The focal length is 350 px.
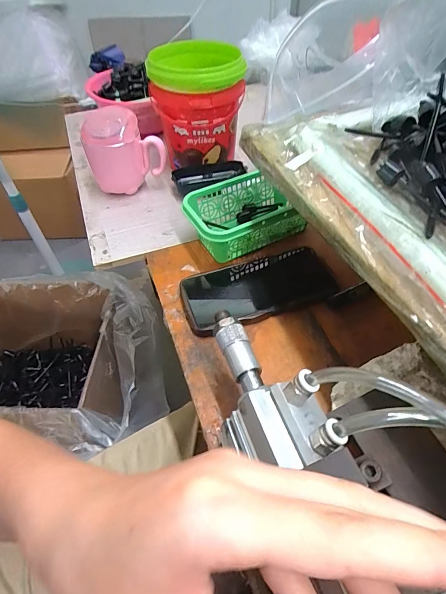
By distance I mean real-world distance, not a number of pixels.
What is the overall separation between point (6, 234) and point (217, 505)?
1809mm

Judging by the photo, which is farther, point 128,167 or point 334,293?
point 128,167

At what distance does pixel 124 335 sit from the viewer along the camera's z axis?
645mm

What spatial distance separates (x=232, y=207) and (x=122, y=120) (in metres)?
0.189

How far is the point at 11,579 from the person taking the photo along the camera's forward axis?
32.4cm

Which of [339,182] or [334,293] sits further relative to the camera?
[334,293]

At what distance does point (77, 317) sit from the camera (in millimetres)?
857

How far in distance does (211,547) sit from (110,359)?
633 millimetres

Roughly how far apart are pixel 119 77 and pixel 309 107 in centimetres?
38.2

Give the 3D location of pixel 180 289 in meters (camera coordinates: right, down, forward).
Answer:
(-0.048, -0.009, 0.392)

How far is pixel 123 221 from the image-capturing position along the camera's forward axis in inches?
19.28

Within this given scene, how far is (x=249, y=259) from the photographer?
16.49 inches

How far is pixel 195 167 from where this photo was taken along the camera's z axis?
0.529 meters

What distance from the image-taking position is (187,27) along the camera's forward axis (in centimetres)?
119.2

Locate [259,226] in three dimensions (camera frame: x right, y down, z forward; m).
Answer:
(0.042, -0.080, 0.389)

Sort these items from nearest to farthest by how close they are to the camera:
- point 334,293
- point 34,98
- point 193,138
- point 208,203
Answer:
point 334,293 < point 208,203 < point 193,138 < point 34,98

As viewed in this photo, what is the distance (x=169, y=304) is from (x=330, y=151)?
0.220 metres

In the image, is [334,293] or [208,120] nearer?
[334,293]

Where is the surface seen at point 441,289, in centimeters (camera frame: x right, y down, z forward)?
(12.0, -0.4, 18.9)

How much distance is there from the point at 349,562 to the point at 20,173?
1656 mm

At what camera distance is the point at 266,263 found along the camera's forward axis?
1.468ft

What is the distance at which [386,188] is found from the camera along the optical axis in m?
0.263

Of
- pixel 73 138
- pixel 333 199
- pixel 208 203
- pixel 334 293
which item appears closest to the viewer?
pixel 333 199
